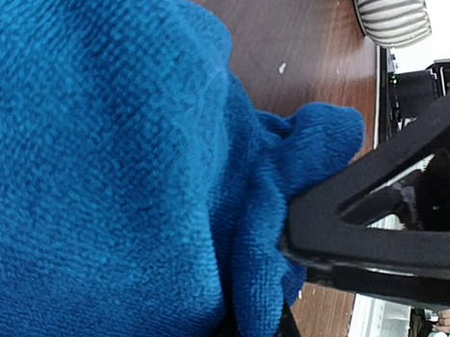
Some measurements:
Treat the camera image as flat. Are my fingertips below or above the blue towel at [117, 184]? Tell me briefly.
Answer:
The fingertips appear below the blue towel at [117, 184] in the camera image.
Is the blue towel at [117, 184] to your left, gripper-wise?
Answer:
yes
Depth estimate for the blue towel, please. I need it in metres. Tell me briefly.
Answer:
Somewhere near 0.060 m.
